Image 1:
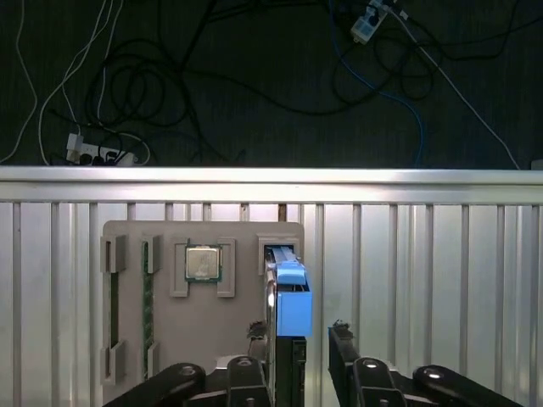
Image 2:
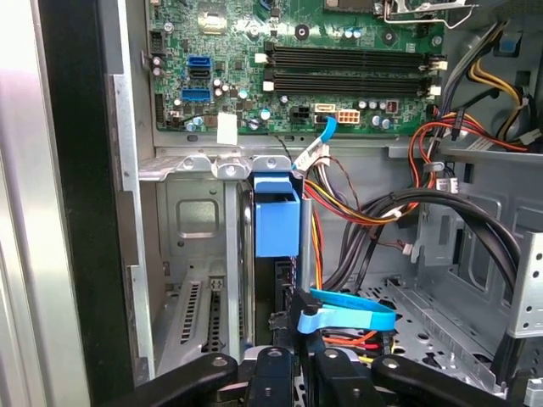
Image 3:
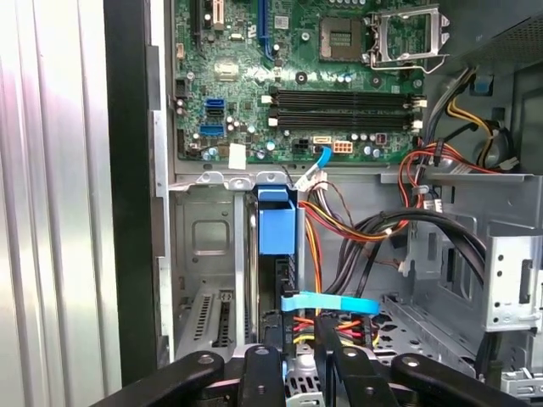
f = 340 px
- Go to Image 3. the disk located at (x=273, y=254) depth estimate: 202 mm
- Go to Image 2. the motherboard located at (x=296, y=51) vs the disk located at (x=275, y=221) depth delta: 117 mm
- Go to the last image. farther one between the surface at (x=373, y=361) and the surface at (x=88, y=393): the surface at (x=88, y=393)
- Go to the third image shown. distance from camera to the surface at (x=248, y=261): 210 mm
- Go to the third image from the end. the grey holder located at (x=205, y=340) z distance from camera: 346 mm
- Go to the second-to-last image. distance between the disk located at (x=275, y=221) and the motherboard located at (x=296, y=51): 182 mm
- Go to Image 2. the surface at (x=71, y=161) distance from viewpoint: 128 mm
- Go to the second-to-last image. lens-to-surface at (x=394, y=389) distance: 102 mm
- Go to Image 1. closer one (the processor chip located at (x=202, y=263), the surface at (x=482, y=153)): the processor chip located at (x=202, y=263)
